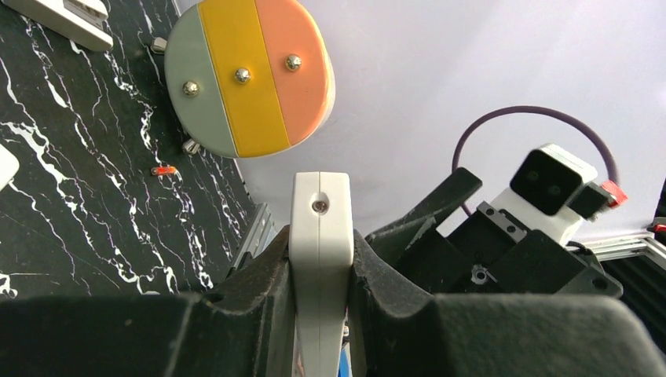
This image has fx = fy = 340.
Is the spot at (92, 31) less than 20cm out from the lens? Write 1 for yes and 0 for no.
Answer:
0
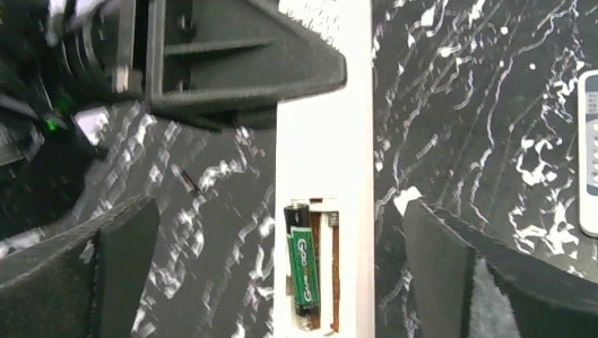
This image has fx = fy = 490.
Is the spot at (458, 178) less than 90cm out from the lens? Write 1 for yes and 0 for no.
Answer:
1
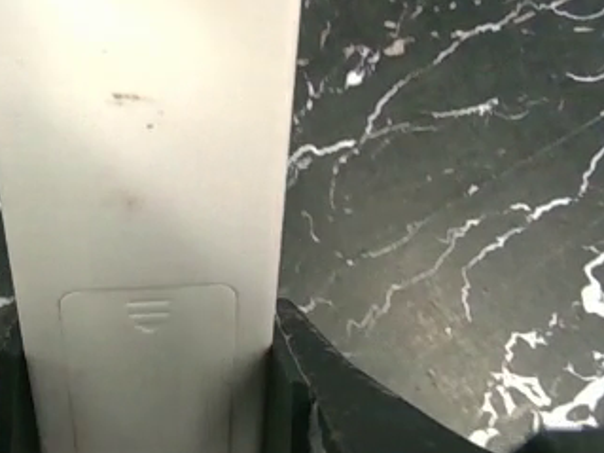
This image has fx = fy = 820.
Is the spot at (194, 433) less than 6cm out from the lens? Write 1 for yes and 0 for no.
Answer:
0
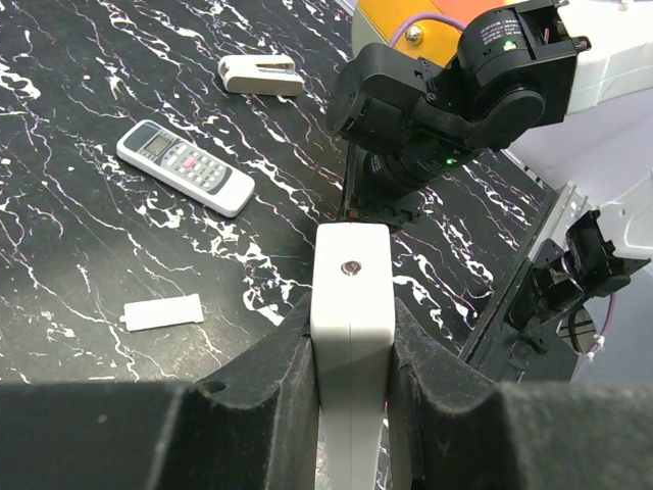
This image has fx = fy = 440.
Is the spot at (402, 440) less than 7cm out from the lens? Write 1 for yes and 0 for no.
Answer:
0
